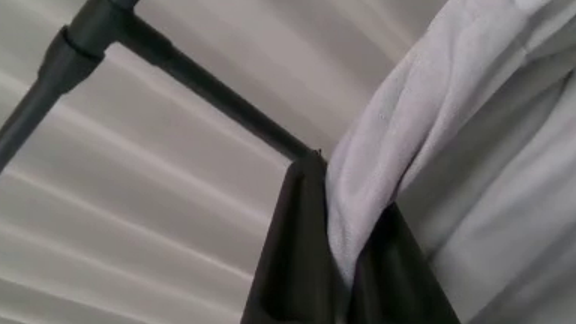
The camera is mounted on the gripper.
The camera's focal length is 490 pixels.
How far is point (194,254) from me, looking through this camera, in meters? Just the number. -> 1.4
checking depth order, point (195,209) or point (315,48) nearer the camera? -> point (315,48)
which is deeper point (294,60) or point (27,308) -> point (27,308)
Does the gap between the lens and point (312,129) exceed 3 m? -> No.
